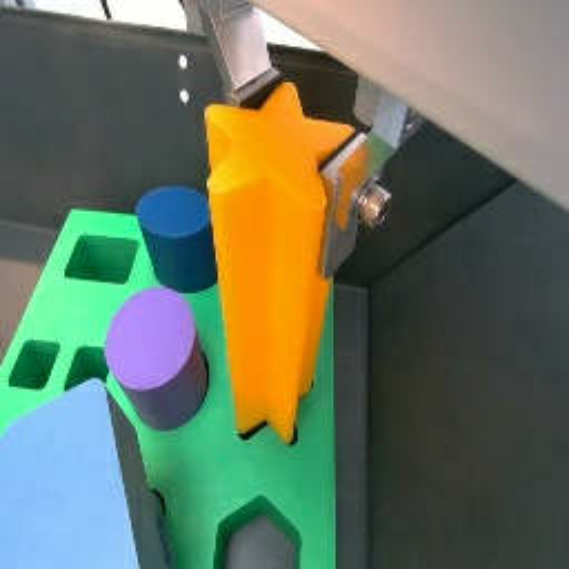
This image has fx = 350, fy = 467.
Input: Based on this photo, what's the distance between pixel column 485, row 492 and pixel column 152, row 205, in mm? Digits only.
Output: 248
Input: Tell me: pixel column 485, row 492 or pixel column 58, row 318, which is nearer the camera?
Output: pixel column 485, row 492
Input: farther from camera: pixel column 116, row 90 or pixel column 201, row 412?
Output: pixel column 116, row 90
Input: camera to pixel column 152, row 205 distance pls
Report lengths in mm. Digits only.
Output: 241
